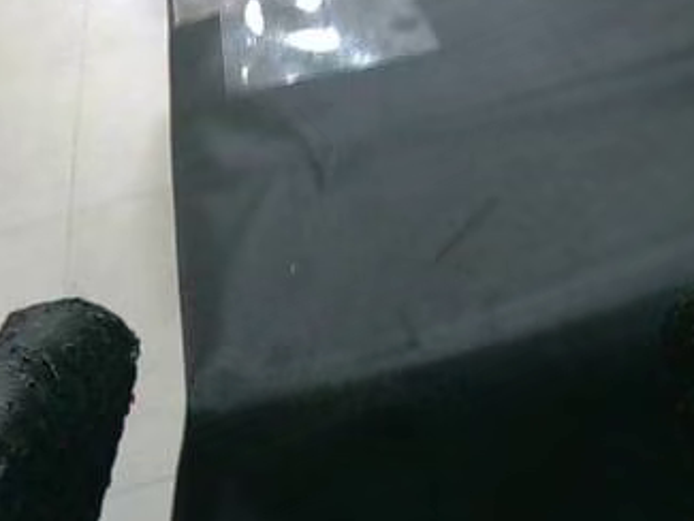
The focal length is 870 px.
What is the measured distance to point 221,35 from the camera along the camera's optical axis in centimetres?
28.2

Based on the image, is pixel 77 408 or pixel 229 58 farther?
pixel 229 58

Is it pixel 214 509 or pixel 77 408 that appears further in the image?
pixel 214 509

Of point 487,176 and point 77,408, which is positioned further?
point 487,176

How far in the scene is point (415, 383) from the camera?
0.575ft

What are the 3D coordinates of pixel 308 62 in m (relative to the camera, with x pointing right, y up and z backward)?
(-0.012, 0.059, -0.259)

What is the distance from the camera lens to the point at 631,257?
183mm

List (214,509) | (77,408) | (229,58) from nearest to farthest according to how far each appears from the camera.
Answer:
1. (77,408)
2. (214,509)
3. (229,58)

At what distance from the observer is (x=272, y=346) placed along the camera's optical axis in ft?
0.61

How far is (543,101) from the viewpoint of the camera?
0.739ft

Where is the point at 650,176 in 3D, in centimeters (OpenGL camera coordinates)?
(6.9, 1.9, -20.0)

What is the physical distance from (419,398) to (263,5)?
166mm

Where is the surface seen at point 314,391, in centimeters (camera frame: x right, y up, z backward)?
(-0.7, -2.7, -17.8)

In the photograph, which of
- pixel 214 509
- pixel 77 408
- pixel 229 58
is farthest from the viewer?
pixel 229 58

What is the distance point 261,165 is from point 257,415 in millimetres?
76

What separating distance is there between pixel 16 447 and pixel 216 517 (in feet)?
0.39

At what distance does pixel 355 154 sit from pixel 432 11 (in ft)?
0.22

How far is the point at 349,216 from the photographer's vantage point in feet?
0.69

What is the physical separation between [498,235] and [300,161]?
0.195ft

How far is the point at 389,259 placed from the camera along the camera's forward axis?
19.7 centimetres

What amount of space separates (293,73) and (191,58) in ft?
0.13

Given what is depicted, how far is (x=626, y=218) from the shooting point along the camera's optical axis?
192 millimetres

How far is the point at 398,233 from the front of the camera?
0.20m
